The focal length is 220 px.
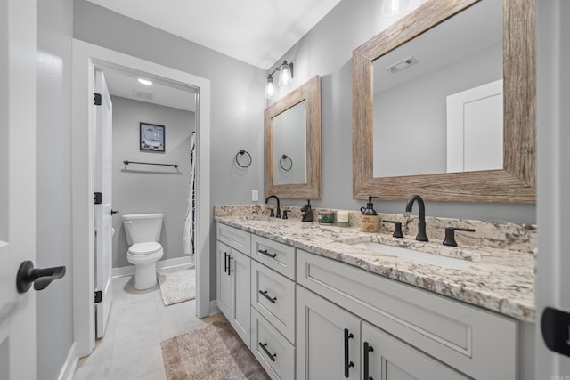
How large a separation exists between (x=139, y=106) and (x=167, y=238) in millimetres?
1875

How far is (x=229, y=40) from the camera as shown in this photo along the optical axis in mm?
1924

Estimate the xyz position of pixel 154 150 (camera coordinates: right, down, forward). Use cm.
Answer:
(-183, -55, 308)

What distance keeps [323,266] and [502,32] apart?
1144 mm

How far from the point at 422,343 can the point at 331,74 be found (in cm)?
162

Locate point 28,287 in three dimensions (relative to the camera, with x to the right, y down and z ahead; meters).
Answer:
(-0.55, 0.21, 0.47)

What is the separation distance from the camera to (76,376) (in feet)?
4.23

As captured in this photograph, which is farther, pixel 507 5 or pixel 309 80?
pixel 309 80

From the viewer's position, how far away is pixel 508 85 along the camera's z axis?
32.6 inches

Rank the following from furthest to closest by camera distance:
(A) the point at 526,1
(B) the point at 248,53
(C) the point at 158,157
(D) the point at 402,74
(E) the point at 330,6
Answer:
(C) the point at 158,157
(B) the point at 248,53
(E) the point at 330,6
(D) the point at 402,74
(A) the point at 526,1

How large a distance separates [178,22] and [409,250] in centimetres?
224

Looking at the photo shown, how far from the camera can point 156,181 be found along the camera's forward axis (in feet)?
10.1

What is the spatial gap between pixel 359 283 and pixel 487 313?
32 centimetres

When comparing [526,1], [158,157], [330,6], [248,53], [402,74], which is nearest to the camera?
[526,1]

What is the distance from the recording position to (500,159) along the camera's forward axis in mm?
856

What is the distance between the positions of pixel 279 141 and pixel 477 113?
1.49 metres

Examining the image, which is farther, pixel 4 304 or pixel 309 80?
pixel 309 80

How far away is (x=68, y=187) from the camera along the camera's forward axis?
1.37 m

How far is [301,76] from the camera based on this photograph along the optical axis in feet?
6.18

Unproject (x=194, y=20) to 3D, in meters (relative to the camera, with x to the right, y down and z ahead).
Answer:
(-0.70, -1.32, 1.70)

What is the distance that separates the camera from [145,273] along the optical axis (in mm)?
2441

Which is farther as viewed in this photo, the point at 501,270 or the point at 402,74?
the point at 402,74

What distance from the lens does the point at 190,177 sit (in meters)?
3.29
